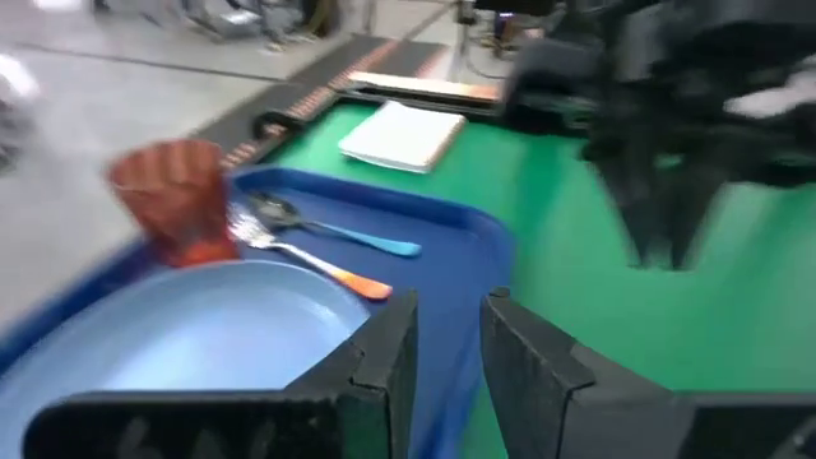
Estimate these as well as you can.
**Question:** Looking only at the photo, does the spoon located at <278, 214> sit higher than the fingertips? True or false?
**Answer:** True.

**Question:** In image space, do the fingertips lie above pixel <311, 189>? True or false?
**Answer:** False.

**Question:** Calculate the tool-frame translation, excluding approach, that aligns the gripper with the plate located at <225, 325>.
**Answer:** Left: 17.4 centimeters, then down: 14.2 centimeters.

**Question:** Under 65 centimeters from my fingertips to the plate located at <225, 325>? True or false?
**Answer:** True.

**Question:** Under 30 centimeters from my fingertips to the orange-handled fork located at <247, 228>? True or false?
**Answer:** False.

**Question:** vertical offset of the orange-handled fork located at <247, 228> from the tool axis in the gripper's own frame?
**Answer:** Down: 10.0 centimeters.

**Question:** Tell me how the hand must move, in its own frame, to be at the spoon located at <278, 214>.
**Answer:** Left: 17.0 centimeters, then down: 9.1 centimeters, then forward: 37.3 centimeters.

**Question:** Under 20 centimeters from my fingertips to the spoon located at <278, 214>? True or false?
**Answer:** False.

